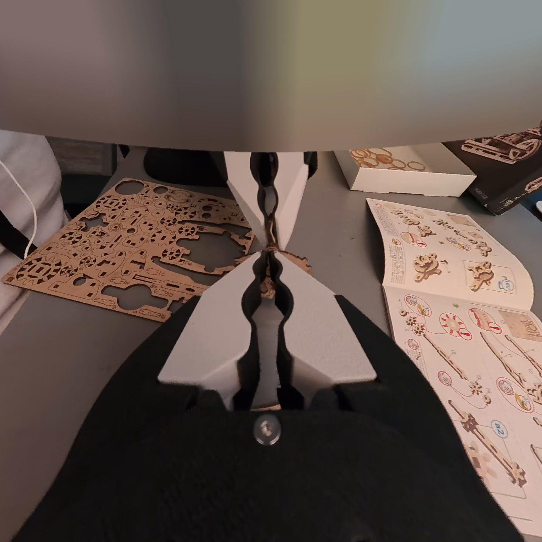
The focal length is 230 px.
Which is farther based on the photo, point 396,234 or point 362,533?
point 396,234

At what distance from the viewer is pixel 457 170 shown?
33.6cm

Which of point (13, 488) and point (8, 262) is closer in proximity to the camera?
point (13, 488)

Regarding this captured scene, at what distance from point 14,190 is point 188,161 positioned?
168 millimetres

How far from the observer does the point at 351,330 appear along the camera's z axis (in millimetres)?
79

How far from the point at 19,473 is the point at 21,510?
1.7cm

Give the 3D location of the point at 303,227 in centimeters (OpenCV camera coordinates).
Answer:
(3.8, -5.0, 26.2)

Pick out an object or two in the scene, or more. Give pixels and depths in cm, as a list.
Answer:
- dark kit box [504, 164]: 29.1 cm

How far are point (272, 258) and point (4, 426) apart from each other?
18.0 cm

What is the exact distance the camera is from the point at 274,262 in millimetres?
122

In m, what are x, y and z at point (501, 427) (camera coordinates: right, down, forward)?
(0.155, 0.105, 0.153)

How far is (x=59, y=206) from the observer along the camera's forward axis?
24.1 cm

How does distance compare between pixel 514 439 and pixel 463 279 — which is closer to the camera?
pixel 514 439

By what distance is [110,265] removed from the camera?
0.201 metres

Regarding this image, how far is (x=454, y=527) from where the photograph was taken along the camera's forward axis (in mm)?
38

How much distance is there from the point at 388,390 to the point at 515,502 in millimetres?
163

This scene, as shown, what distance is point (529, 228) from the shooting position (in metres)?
0.301

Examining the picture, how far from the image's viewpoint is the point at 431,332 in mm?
192
